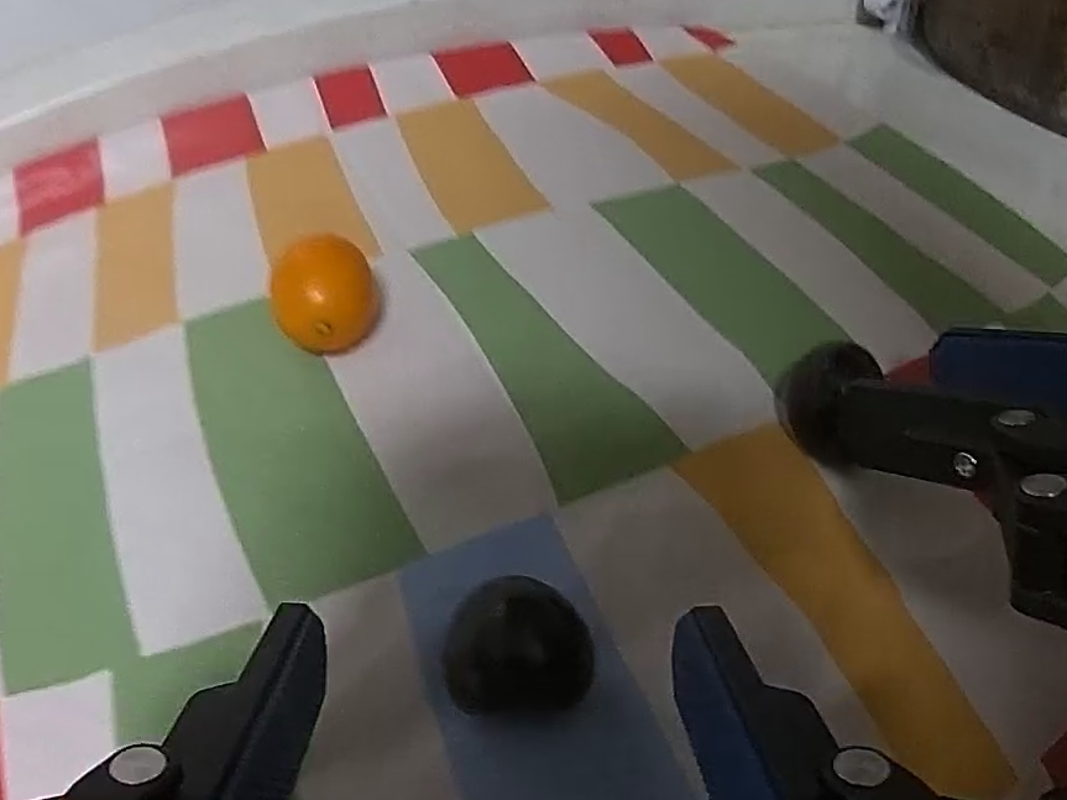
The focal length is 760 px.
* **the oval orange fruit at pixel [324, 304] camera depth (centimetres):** 19.9
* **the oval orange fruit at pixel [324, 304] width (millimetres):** 30
